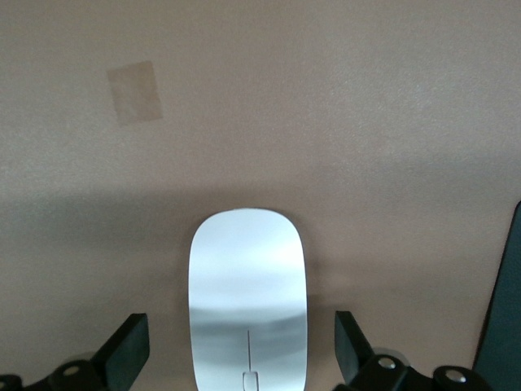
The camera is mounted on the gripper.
Q: As seen by the hand camera, should the hand move up or down to line up on the white oval mouse at column 247, row 298?
A: up
Q: distance left right from fingers to the white oval mouse at column 247, row 298? I need it in inches. Positive means left.
A: -0.1
